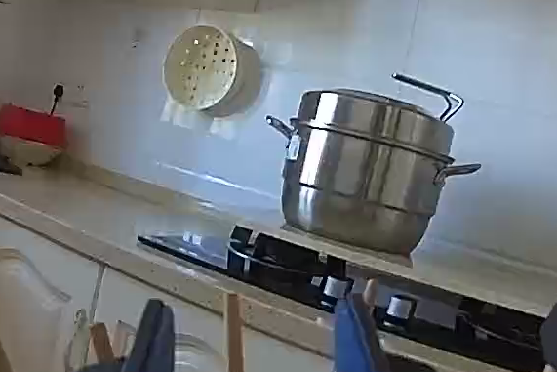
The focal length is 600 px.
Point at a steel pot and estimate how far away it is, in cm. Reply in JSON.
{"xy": [367, 166], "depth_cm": 95.9}
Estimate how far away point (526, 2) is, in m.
1.195
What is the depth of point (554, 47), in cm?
115.6
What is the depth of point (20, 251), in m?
1.023
